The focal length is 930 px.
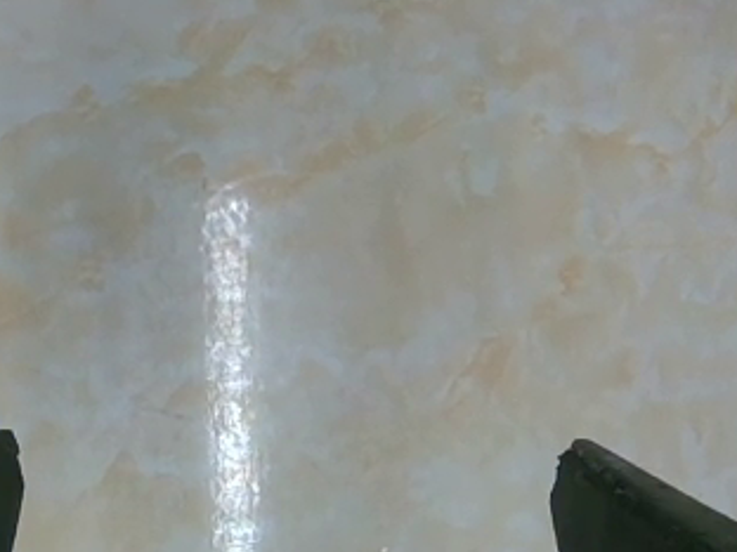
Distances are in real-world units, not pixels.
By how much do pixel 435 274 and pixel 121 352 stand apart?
0.115 meters

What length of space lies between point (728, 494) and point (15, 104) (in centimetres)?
33.9

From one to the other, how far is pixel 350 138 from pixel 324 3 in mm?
43

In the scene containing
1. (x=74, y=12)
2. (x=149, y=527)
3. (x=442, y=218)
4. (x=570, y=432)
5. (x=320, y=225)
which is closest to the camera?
(x=74, y=12)

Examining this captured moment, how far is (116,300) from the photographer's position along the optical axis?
0.271 metres

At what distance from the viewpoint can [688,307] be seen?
0.396m

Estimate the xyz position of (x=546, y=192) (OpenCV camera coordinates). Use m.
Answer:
(0.065, -0.030, 0.352)

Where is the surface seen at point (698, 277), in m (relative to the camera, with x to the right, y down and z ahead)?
(0.135, 0.001, 0.397)

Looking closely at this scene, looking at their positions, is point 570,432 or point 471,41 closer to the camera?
point 471,41

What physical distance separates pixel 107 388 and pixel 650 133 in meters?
0.232

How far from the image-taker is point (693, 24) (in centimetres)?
38.3

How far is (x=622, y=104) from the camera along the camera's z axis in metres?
0.368

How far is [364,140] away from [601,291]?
0.120 metres

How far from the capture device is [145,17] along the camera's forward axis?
27.0 cm

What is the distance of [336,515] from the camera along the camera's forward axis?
1.039 ft

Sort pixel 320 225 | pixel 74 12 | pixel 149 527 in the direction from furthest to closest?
pixel 320 225
pixel 149 527
pixel 74 12

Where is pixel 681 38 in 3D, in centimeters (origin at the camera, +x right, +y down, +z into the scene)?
(12.1, -9.2, 38.0)

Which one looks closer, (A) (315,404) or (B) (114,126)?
(B) (114,126)

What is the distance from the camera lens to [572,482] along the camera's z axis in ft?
0.463

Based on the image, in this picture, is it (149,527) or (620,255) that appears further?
(620,255)

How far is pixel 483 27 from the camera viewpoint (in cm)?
33.2

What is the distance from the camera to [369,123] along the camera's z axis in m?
0.311
